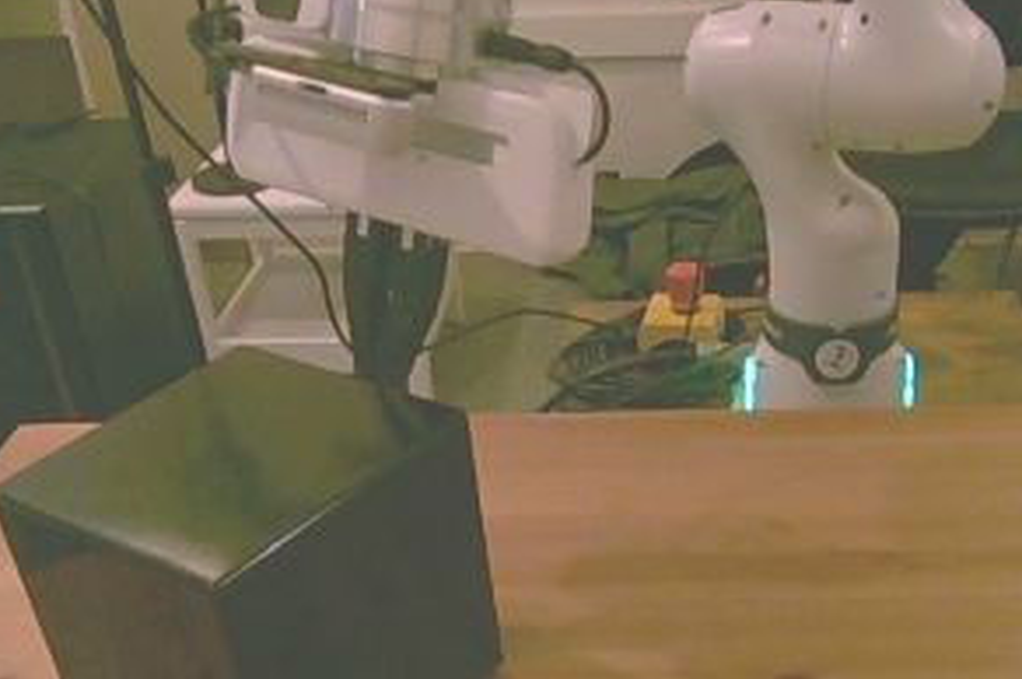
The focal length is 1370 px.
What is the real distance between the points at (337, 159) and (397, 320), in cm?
8.2
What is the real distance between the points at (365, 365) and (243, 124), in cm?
13.4
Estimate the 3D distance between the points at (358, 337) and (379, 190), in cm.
7.9
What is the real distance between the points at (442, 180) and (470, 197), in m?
0.017
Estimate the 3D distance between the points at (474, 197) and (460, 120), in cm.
3.5
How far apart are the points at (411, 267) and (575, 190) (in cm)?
9.8
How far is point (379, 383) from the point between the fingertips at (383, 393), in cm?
1.6
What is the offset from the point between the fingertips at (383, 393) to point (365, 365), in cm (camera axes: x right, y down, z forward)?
-0.6, -1.3, -1.4
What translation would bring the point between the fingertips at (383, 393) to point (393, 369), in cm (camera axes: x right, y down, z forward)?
0.9, -1.1, -1.8
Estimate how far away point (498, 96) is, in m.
0.613
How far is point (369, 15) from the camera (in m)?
0.605
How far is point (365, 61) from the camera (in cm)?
62.8
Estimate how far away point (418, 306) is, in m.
0.687
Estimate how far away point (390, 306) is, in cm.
68.3
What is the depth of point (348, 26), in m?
0.612
